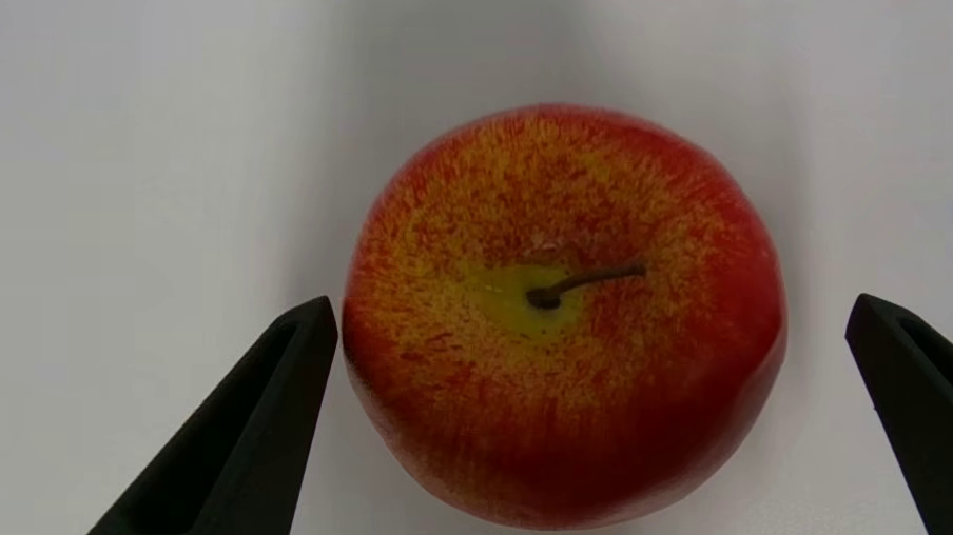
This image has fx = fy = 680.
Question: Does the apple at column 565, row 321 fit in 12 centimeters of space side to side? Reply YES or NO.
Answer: YES

